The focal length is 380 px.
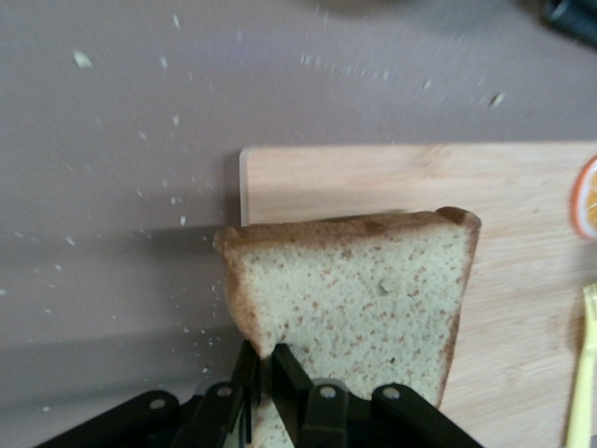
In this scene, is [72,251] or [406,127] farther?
[406,127]

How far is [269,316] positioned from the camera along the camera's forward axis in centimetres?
14.7

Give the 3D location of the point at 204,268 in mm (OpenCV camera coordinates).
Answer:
(-46, 22, 182)

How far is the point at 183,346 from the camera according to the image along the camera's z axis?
0.19 metres

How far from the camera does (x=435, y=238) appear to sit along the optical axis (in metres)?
0.16

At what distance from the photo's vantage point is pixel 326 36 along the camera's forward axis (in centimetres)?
17.7

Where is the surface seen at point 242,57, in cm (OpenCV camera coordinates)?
(-2.5, -7.4, 16.7)

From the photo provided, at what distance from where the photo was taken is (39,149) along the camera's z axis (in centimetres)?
15.0

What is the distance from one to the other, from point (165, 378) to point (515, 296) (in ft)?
0.70

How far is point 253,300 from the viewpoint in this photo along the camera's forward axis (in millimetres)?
144

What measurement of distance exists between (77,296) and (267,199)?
3.76 inches

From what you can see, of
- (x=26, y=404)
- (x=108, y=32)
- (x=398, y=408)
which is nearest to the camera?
(x=398, y=408)

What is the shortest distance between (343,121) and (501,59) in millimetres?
102

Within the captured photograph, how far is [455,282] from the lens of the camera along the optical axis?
0.17 metres

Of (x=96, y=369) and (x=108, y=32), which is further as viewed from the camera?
(x=96, y=369)

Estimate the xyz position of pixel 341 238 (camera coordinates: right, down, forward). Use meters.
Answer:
(0.017, 0.006, 0.153)

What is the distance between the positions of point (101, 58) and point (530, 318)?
11.10 inches

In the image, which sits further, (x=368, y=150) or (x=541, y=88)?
(x=541, y=88)

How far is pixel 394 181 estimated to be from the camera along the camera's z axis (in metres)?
0.19

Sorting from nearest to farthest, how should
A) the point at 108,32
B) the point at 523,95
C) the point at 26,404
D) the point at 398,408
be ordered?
the point at 398,408 < the point at 108,32 < the point at 26,404 < the point at 523,95

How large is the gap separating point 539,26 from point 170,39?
0.20m

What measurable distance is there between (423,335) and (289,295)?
7.0cm

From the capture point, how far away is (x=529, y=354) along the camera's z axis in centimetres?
25.4
